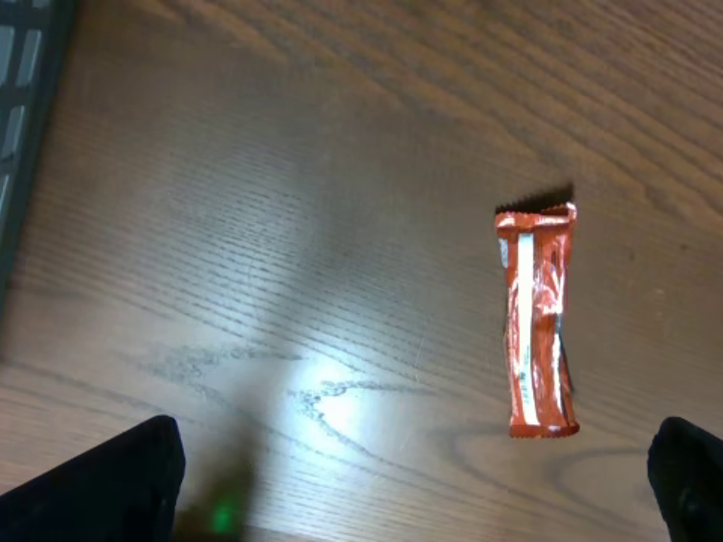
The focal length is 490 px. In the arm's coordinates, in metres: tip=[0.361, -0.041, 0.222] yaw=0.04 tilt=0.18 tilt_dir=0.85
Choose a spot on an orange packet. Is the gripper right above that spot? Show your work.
Orange packet: pixel (533, 232)
Where the gripper would land: (368, 209)
Error right in the image ≈ 0.106 m
Error up in the image ≈ -0.013 m
Image right, in the arm's axes = (cos(yaw), sin(yaw)) = (cos(0.04), sin(0.04)) = (0.999, 0.040)
Image up, in the arm's axes = (-sin(yaw), cos(yaw)) = (-0.040, 0.999)
Move = error right × image right + error up × image up = 0.106 × (0.999, 0.040) + (-0.013) × (-0.040, 0.999) = (0.106, -0.009) m
Goal = tip + move = (0.361, -0.041) + (0.106, -0.009) = (0.467, -0.050) m
Length of the move = √(0.106² + (-0.009)²) = 0.106 m
Lined up (within 0.02 m)? 0.106 ≥ 0.02, so no
